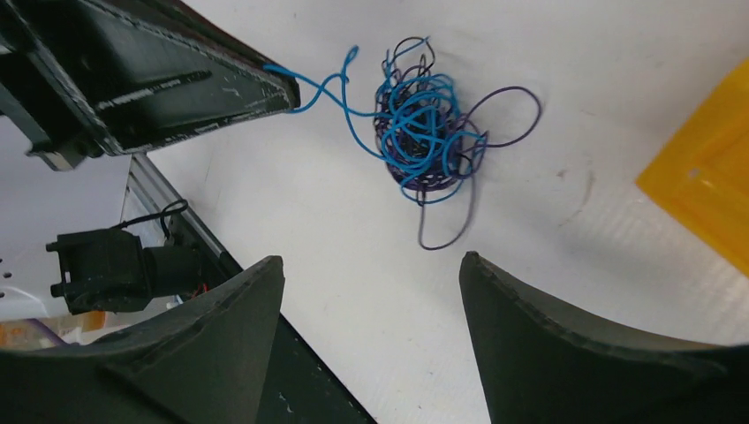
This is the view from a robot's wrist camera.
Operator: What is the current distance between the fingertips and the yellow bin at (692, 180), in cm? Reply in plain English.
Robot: The yellow bin at (692, 180) lies roughly 13.2 centimetres from the fingertips.
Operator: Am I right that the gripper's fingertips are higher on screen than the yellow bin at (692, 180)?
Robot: No.
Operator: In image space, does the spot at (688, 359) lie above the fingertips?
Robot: No.
